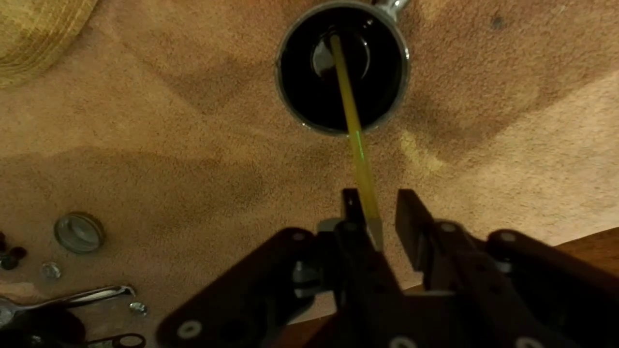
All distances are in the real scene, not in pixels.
**Question:** how far between point (251, 169) and point (543, 80)
No need to be exact.
**Answer:** Best guess: 24 cm.

**Question:** Work out how far point (165, 140) is from point (390, 132). No need to be exact.
**Answer:** Roughly 19 cm in a straight line.

**Question:** Which of point (165, 140) and point (597, 282) is at the front, depth-wise?
**Answer:** Pretty sure it's point (597, 282).

**Question:** Depth to point (245, 181), please. No need to be exact.
**Answer:** Around 32 cm.

**Question:** How far into the scene is point (423, 31), counting from the camera? No need to be exact.
**Answer:** I'd say 26 cm.

**Question:** How far is point (543, 80) from me, looking through this camera? No need to be exact.
**Answer:** It's about 27 cm away.

**Question:** Length of the straight line joining point (423, 31) and point (245, 181)? No need to be exact.
**Answer:** Approximately 19 cm.

